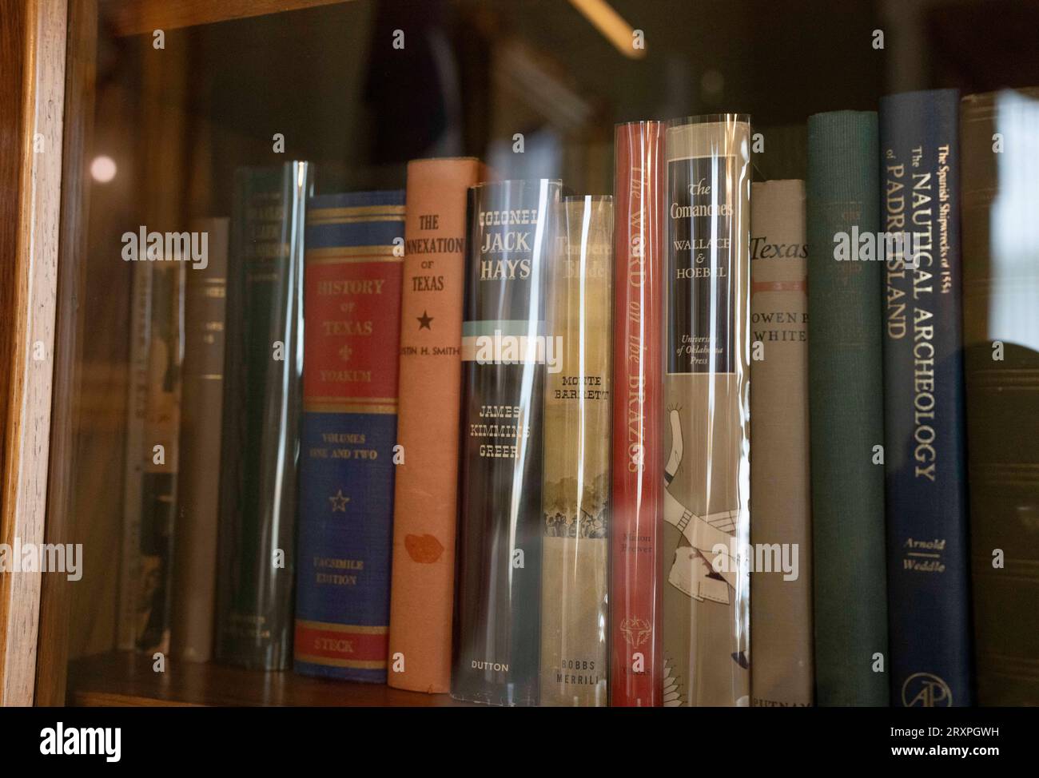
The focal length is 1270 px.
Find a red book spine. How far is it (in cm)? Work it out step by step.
Pixel: (634, 417)
Edges: (634, 704), (639, 121)
Span in the image = sqrt((639 - 634)**2 + (704 - 121)**2) = 583 px
Real span ~ 23.7 cm
Distance from the camera = focal length * real span / span in the image = 1270 * 23.7 / 583 = 51.6 cm
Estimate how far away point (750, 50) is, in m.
0.548
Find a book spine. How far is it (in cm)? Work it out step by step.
Pixel: (925, 401)
Edges: (917, 93), (930, 704)
Span in the image = sqrt((930 - 917)**2 + (704 - 93)**2) = 611 px
Real span ~ 23.8 cm
Distance from the camera = focal length * real span / span in the image = 1270 * 23.8 / 611 = 49.5 cm
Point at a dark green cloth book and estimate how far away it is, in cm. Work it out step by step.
Pixel: (845, 410)
Edges: (841, 111), (853, 701)
Span in the image = sqrt((853 - 841)**2 + (701 - 111)**2) = 590 px
Real span ~ 23.5 cm
Distance from the camera = focal length * real span / span in the image = 1270 * 23.5 / 590 = 50.6 cm
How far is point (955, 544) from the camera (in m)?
0.490
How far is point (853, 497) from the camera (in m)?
0.503
